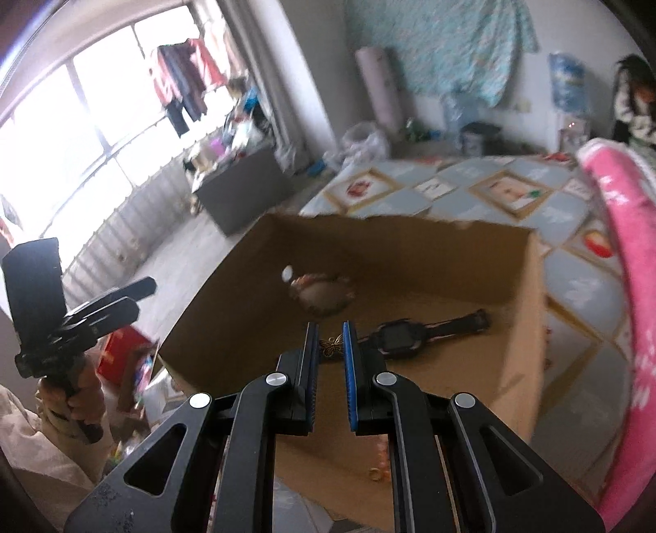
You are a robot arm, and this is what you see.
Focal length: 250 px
Which is closer to the camera if you compare the point located at (x=242, y=189) and the black watch located at (x=414, y=332)? That's the black watch.
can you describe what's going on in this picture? A gripper with two dark jaws is reaching over an open cardboard box that holds a few small items, set on a bed with a patterned cover. On the left, a hand holds another black device, and behind it clothes hang by a bright window. Another person is partly visible at the right edge.
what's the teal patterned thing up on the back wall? a hanging cloth
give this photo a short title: gripper over a cardboard box
i need the depth for the spot at (x=309, y=269)
A rough figure will do. Estimated at 354 millimetres.
Is the spot at (x=297, y=148) farther from the camera than the spot at (x=380, y=317)? Answer yes or no. yes
